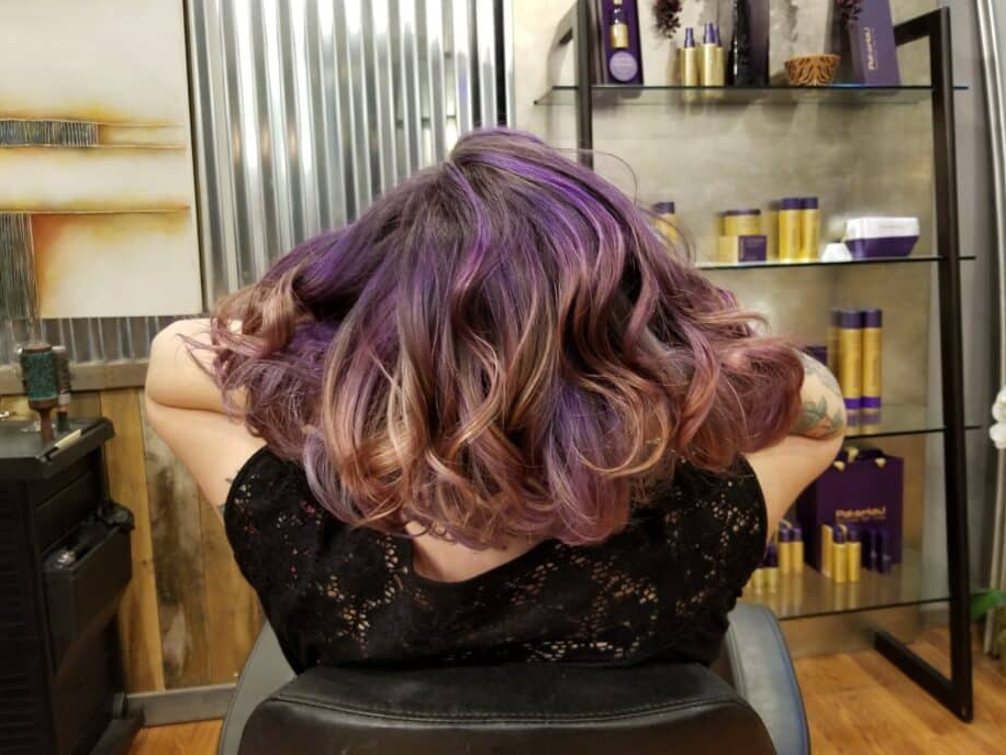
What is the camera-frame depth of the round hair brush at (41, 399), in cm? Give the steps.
Edges: (34, 343), (50, 442)
True size parallel to the image plane ≈ 21.1 cm
Size in pixels = √((50 − 34)² + (442 − 343)²) = 100 px
Focal length ≈ 840 px
Distance from the camera = focal length × true size ÷ size in pixels = 840 × 21.1 ÷ 100 = 177.2 cm
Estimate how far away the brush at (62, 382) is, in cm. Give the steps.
Edges: (61, 345), (65, 428)
True size parallel to the image plane ≈ 18.9 cm
Size in pixels = √((65 − 61)² + (428 − 345)²) = 83 px
Distance from the camera = focal length × true size ÷ size in pixels = 840 × 18.9 ÷ 83 = 191.3 cm
